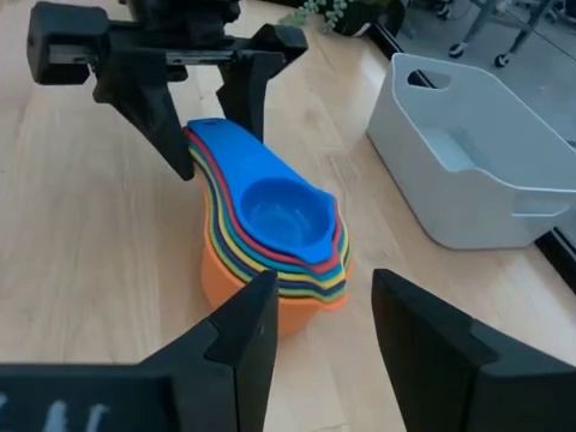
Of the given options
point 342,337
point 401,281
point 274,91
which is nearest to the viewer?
point 401,281

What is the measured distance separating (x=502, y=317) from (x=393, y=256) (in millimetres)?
94

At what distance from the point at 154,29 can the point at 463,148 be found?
0.359 m

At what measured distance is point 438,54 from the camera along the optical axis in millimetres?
3183

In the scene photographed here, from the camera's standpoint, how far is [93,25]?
20.0 centimetres

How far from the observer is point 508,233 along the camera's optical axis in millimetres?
325

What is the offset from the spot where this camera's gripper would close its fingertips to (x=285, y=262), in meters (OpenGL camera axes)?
(-0.011, -0.003, -0.082)

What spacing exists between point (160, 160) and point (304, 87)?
0.722ft

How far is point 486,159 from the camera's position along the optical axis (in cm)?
42.2

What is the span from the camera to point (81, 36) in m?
0.197

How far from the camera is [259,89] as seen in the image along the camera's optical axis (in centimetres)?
27.2

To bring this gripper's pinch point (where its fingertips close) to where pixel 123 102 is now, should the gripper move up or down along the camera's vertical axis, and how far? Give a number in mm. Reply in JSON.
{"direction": "up", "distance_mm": 90}

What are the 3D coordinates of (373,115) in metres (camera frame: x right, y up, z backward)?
(0.089, 0.104, -0.405)

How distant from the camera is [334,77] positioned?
1.626 ft

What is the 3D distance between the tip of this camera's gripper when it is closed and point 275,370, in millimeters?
129

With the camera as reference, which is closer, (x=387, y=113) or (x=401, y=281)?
(x=401, y=281)

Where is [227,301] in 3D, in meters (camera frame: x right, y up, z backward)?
(-0.013, -0.018, -0.083)

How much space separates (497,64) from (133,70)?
399.5 cm

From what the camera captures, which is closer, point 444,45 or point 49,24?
point 49,24

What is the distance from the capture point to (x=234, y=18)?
0.259 metres

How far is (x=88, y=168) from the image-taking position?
0.910 feet

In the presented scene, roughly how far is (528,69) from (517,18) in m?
0.523

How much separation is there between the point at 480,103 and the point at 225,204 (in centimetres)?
35.5

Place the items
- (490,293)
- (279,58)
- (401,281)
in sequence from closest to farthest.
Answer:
(401,281), (279,58), (490,293)

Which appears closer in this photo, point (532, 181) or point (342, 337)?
point (342, 337)

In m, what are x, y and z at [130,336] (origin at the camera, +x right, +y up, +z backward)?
(-0.085, -0.065, -0.207)

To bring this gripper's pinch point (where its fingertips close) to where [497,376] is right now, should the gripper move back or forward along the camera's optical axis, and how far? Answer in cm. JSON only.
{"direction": "back", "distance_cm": 5.6}
